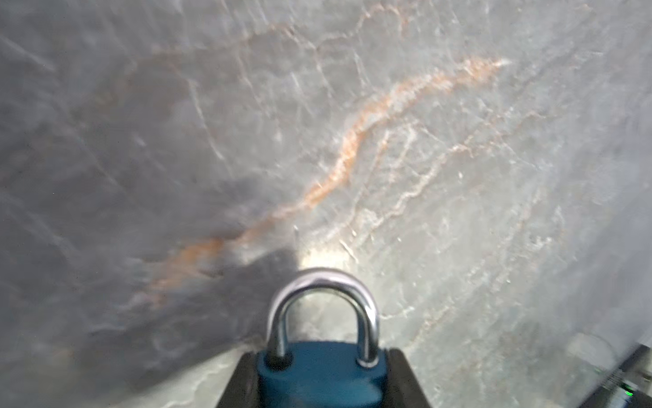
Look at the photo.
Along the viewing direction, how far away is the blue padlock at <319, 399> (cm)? 7.7
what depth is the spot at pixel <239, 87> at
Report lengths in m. 0.089
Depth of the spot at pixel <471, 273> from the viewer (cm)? 17.1
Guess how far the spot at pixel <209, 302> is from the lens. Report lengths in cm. 9.8
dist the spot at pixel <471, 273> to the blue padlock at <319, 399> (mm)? 125
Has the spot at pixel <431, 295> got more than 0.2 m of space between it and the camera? no
